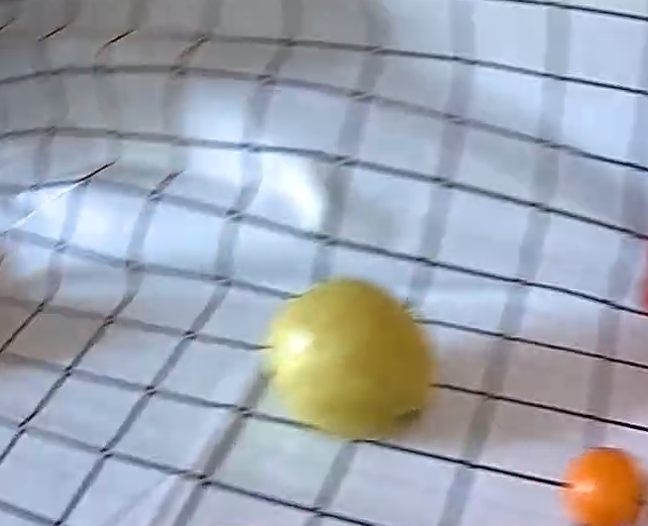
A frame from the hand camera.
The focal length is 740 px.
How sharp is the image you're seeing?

Somewhat blurry and soft

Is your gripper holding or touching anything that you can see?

No, no gripper is visible

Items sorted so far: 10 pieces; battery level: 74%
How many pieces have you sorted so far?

I have sorted 10 pieces so far.

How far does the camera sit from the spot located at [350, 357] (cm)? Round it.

About 25 cm

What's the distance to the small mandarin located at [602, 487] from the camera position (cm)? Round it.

About 23 cm

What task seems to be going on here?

Unclear, possibly picking up fruit

